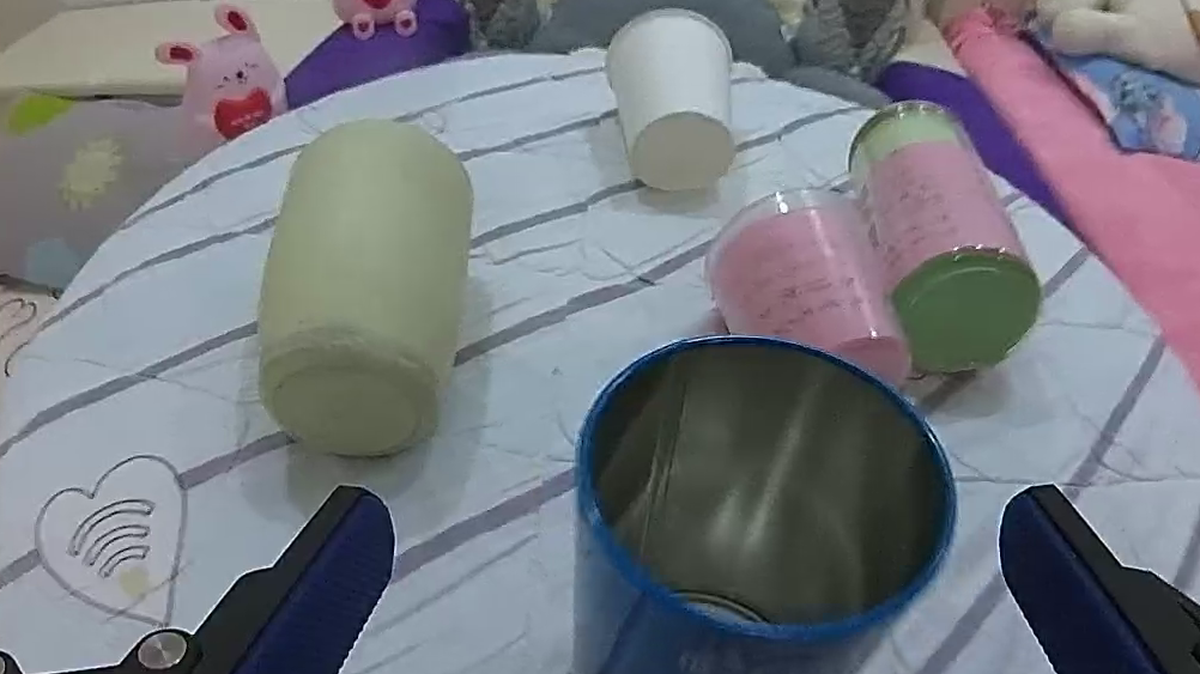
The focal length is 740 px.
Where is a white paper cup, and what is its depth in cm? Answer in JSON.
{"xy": [668, 97], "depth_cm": 35.1}
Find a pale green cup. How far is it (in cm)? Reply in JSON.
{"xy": [365, 284], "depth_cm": 20.6}
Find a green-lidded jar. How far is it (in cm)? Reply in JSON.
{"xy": [940, 247], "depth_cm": 26.5}
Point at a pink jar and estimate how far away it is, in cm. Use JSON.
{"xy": [814, 287], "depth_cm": 24.5}
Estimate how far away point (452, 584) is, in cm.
19.5
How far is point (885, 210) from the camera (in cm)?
30.9
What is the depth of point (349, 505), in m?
0.096
